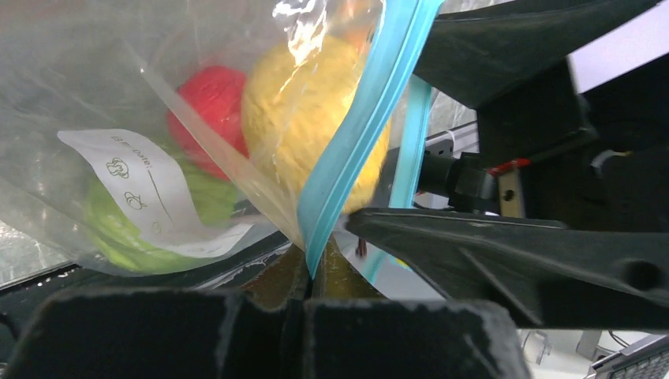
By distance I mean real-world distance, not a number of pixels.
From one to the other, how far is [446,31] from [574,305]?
0.118 m

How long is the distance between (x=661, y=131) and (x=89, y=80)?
32.5cm

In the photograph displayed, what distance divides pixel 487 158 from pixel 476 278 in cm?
8.0

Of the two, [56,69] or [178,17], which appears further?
[178,17]

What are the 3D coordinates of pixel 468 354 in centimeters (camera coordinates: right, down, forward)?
(1.2, 1.5, 3.0)

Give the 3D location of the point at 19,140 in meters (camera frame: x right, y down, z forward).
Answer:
(-0.205, -0.033, 0.220)

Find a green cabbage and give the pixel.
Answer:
[134,221]

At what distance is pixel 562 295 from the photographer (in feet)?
0.390

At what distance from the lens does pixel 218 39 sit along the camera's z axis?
29.5 centimetres

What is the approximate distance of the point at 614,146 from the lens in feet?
0.472

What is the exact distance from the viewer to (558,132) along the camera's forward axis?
150mm

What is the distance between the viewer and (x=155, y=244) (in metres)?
0.241

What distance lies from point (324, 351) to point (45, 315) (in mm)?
27

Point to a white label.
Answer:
(149, 181)

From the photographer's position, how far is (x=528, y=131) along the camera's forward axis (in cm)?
16.3

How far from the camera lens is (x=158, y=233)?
0.782ft

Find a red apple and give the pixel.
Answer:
(209, 103)

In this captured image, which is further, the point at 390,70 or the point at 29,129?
the point at 29,129

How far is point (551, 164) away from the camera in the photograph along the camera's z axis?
0.162 m

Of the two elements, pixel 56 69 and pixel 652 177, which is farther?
pixel 56 69
